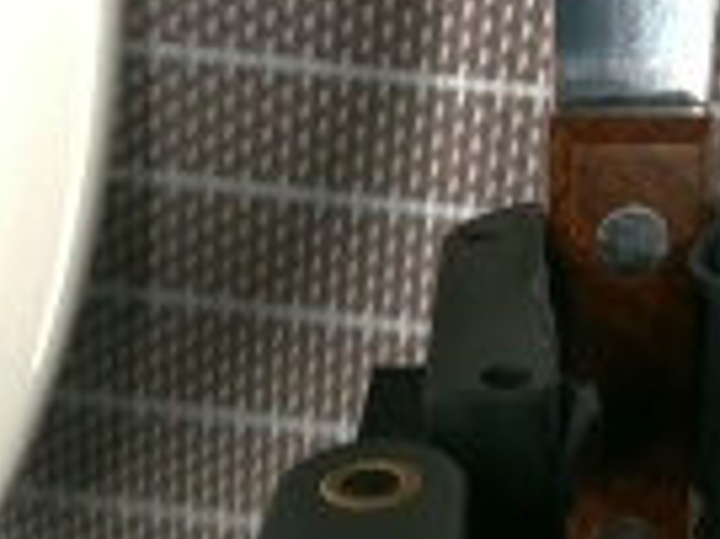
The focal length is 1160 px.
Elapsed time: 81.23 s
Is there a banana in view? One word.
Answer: No
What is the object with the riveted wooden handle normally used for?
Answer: It looks like a knife or similar kitchen tool, normally used for cutting or preparing food.
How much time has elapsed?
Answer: The elapsed time is 81.23 s.
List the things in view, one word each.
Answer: Plate, placemat, knife, gripper
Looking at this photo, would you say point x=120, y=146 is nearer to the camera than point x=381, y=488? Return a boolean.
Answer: false
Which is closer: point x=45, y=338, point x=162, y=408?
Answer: point x=45, y=338
